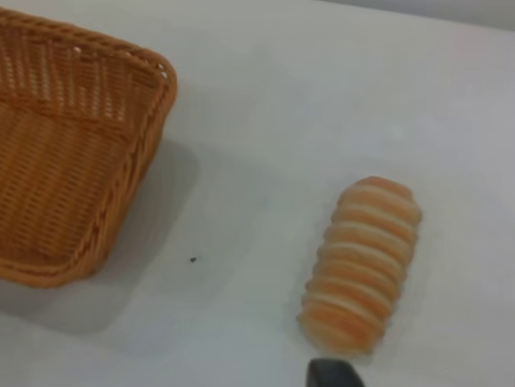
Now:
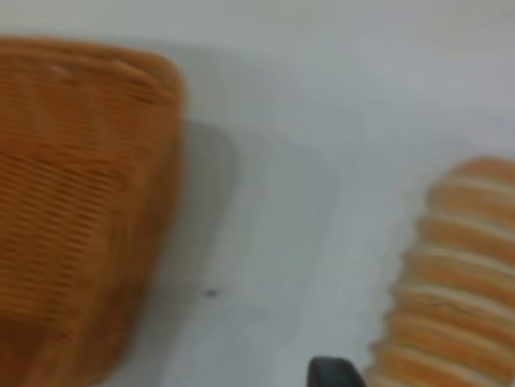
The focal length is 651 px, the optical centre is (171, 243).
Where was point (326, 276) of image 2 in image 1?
[271, 249]
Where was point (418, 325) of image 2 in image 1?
[338, 263]
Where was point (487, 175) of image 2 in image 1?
[376, 185]
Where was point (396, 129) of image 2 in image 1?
[316, 164]
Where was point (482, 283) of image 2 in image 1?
[375, 241]
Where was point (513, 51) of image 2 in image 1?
[388, 125]
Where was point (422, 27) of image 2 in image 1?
[331, 106]
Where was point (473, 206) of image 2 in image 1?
[369, 200]
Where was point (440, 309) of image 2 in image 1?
[351, 254]
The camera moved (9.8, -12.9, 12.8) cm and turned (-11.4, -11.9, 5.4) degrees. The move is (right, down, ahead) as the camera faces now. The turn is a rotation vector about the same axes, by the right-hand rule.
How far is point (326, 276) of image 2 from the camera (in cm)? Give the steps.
In image 1: (271, 249)
Lens distortion: small
With the camera's turn undone = (271, 249) rotated by (11.4, 11.9, -5.4) degrees = (414, 97)
Disparity in y = 97 - 276 = -179 px
Pixels from centre = 97 - 243 = -146 px
Depth = (focal length × move down - pixels from centre × move ahead) / disparity = (651 × (-12.9) - (-146) × 12.8) / (-179) = (-8397.9 - (-1868.8)) / (-179) = -6529.1 / (-179) = 36.5 cm
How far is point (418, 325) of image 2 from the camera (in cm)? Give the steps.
In image 1: (338, 263)
Lens distortion: small
With the camera's turn undone = (338, 263) rotated by (11.4, 11.9, -5.4) degrees = (492, 104)
Disparity in y = 104 - 325 = -221 px
Pixels from centre = 104 - 243 = -139 px
Depth = (focal length × move down - pixels from centre × move ahead) / disparity = (651 × (-12.9) - (-139) × 12.8) / (-221) = (-8397.9 - (-1779.2)) / (-221) = -6618.7 / (-221) = 29.9 cm
